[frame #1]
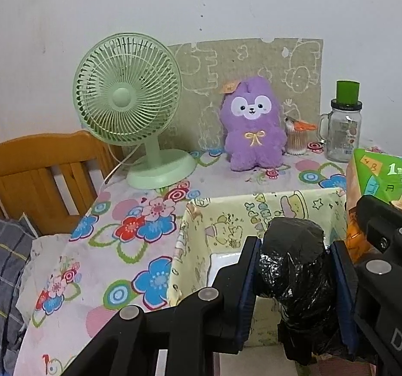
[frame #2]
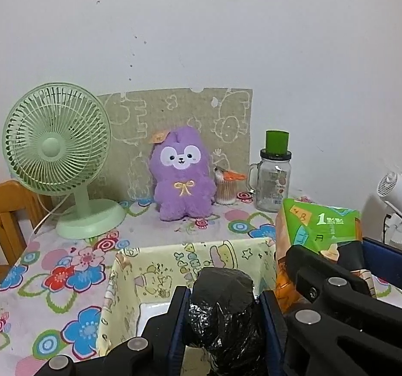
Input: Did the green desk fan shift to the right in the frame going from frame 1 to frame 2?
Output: no
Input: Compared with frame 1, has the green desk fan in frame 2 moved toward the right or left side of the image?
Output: left
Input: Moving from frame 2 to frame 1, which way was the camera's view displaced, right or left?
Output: left
